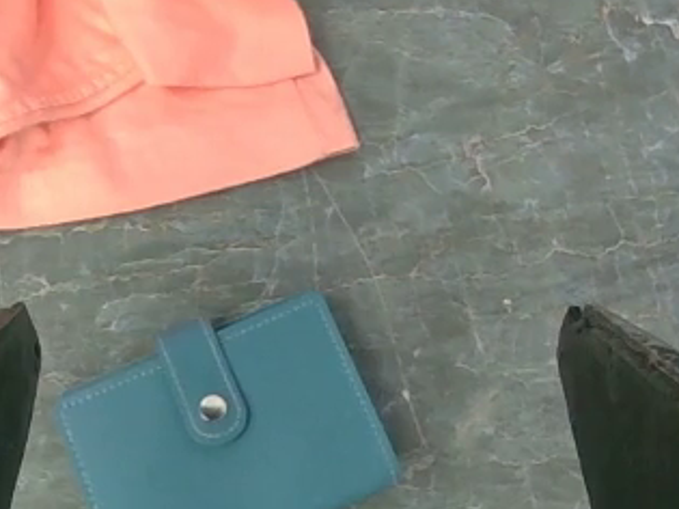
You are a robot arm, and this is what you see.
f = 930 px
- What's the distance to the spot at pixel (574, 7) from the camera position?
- roughly 39.9 cm
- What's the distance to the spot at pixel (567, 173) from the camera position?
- roughly 38.0 cm
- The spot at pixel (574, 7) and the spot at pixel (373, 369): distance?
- roughly 17.9 cm
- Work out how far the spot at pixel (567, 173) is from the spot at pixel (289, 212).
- roughly 11.4 cm
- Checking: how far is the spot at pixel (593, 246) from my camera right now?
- roughly 37.3 cm
